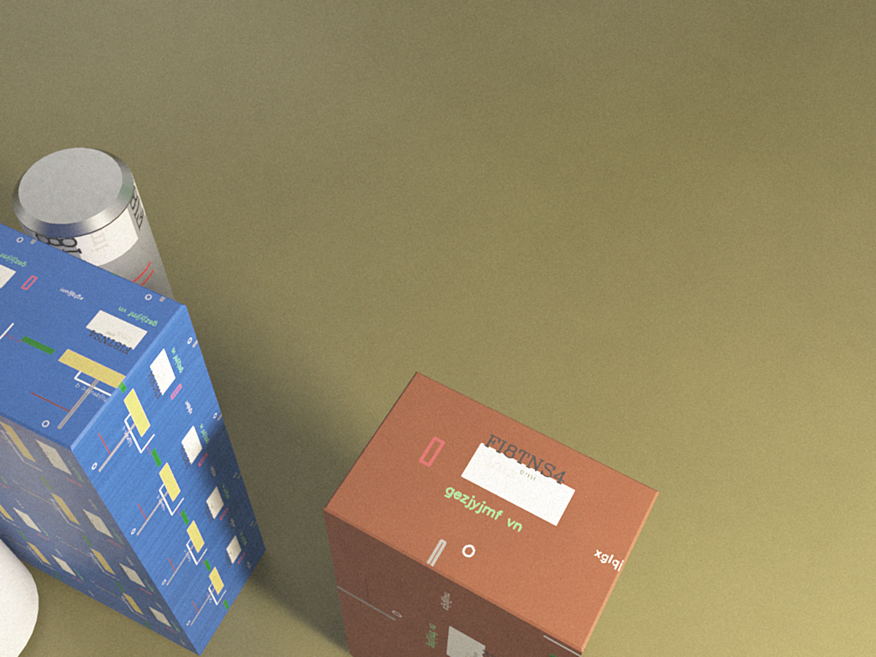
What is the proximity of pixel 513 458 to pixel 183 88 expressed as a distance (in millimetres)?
437

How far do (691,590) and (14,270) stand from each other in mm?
339

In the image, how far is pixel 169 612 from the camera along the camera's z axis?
0.413 metres

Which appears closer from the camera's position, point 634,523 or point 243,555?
point 634,523

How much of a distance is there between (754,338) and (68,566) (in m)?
0.378

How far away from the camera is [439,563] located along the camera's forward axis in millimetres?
315

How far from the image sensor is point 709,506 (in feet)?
1.671

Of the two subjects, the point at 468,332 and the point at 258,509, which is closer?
the point at 258,509

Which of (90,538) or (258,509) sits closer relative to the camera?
(90,538)

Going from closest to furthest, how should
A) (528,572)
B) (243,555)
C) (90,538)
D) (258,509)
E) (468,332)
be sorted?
(528,572)
(90,538)
(243,555)
(258,509)
(468,332)

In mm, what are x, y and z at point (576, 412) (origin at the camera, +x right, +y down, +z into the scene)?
(74, 45, 538)

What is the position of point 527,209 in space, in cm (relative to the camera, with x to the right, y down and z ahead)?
(5.5, -7.4, 61.7)

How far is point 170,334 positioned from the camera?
1.035ft

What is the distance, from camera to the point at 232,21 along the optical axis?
0.708 meters

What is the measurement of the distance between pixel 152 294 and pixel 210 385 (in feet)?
0.168

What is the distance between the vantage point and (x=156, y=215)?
1.995ft

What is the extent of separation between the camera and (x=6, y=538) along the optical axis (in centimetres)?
45.6

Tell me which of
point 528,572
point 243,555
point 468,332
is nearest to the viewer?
point 528,572

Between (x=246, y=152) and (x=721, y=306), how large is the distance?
31.0 cm

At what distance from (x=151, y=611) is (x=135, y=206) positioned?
0.586 ft

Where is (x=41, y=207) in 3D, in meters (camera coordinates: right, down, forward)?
(-0.173, -0.053, 0.436)

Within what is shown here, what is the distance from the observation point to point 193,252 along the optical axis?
1.945 feet

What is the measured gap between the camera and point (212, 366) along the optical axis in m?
0.549
